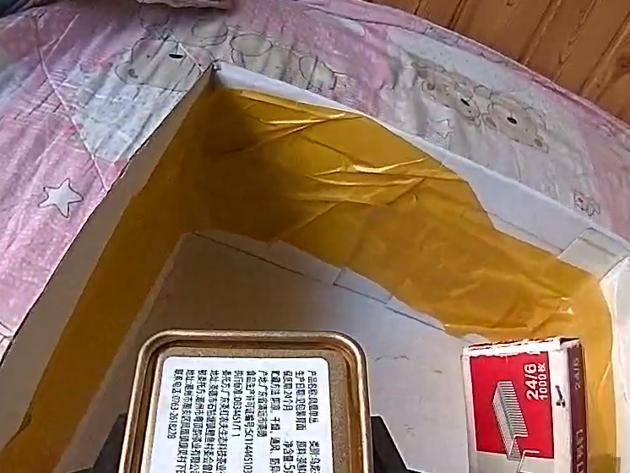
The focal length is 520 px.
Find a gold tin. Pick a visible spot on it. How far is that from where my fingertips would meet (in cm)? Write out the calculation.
Where the fingertips would meet: at (248, 428), depth ≈ 13.1 cm
Gold tin: at (247, 446), depth ≈ 9.5 cm
Ahead = object depth - fingertip depth = 9.5 - 13.1 = -3.6 cm
Right of the fingertips ≈ 0.0 cm
Down from the fingertips ≈ -0.6 cm
Distance = sqrt(ahead^2 + right^2 + down^2) = sqrt((-3.6)^2 + 0.0^2 + (-0.6)^2) = 3.6 cm
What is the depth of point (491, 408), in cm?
14.4
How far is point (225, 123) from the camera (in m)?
0.230
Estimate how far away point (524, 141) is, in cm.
44.5
